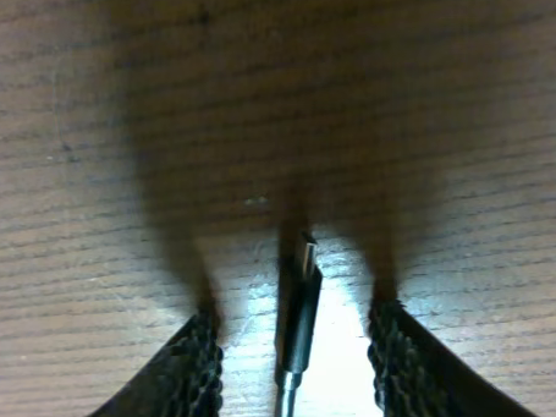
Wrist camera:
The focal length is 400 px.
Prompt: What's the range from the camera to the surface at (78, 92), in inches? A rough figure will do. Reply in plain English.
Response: The surface at (78, 92) sits 3 inches from the camera.

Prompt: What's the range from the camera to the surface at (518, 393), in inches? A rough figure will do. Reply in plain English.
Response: The surface at (518, 393) sits 4 inches from the camera.

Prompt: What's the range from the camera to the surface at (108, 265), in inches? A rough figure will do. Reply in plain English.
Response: The surface at (108, 265) sits 4 inches from the camera.

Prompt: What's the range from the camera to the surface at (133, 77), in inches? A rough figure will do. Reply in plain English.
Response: The surface at (133, 77) sits 3 inches from the camera.

